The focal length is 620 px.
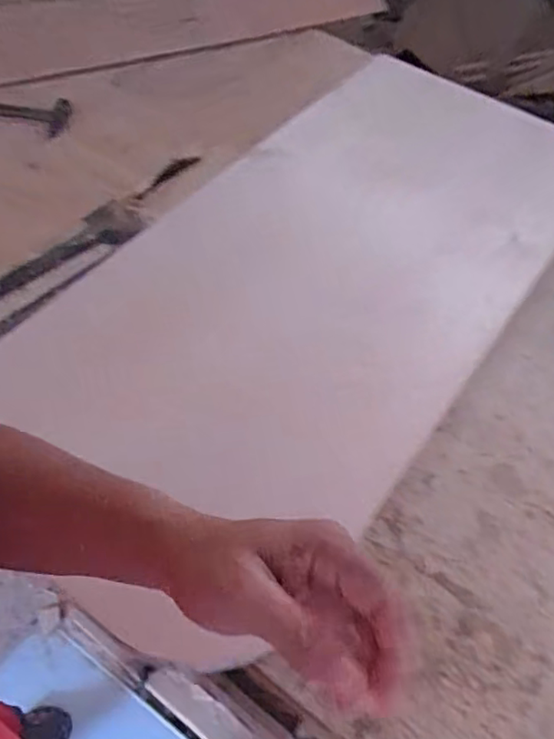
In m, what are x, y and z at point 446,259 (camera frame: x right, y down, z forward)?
(0.261, -0.169, 0.971)

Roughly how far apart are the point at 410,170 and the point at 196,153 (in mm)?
385

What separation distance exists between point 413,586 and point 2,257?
89.8 cm

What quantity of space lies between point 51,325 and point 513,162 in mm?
798

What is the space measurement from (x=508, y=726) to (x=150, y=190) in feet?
3.09

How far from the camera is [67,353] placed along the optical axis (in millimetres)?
877

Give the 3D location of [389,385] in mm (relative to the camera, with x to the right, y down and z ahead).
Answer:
(154, 23, 851)

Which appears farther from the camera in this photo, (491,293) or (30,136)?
(30,136)

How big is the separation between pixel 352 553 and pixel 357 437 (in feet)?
1.86

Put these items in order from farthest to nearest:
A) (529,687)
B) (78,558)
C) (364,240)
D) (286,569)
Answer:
(364,240), (529,687), (78,558), (286,569)

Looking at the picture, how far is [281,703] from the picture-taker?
2.139ft

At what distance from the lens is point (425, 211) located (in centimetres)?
108.3

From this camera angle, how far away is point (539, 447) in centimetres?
84.5

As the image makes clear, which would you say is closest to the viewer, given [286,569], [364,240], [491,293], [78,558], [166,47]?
[286,569]

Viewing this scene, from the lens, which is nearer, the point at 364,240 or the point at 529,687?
the point at 529,687

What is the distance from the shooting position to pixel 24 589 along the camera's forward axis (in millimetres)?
1349

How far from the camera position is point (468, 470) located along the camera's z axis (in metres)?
0.82

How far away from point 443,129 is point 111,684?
4.206ft

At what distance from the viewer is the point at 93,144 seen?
3.752 ft

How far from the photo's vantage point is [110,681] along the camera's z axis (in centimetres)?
128.0

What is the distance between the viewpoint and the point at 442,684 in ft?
2.15

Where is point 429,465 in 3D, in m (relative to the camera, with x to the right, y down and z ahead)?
(0.201, 0.128, 0.817)

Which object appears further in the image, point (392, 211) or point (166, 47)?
point (166, 47)
